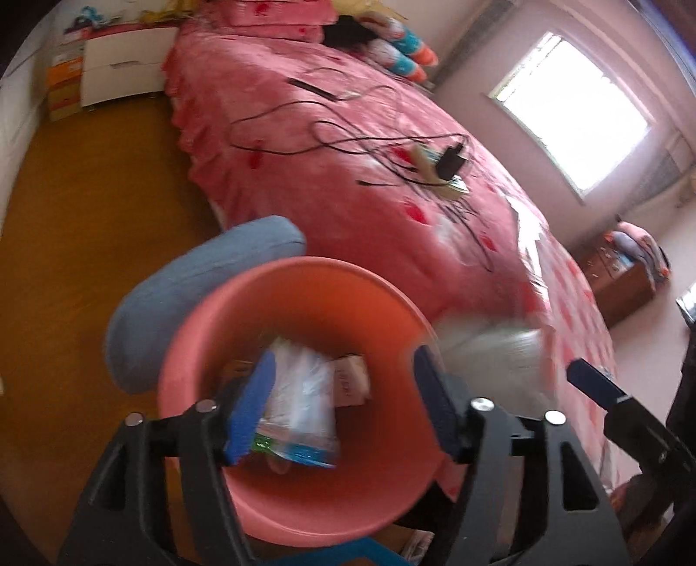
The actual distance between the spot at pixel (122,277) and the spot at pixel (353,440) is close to 70.6 centimetres.
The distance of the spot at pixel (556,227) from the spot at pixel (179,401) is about 297.2 centimetres.
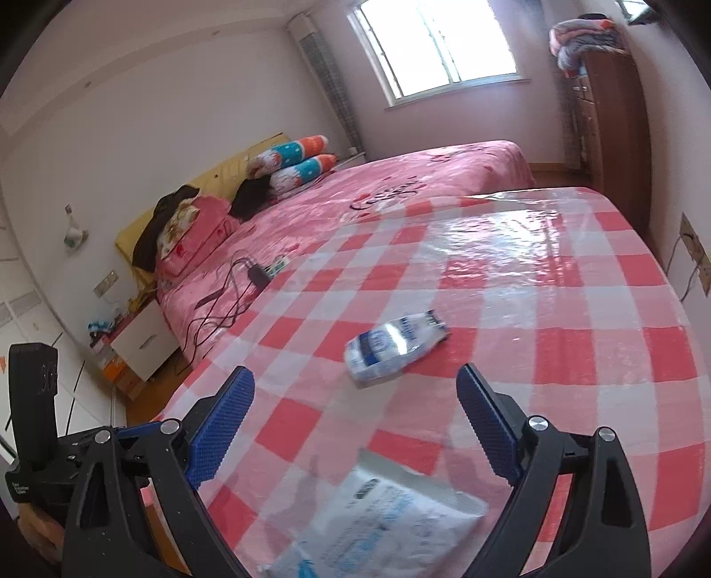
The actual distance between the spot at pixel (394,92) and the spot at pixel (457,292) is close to 292.6 centimetres.
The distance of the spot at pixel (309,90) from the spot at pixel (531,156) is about 245.2 centimetres.
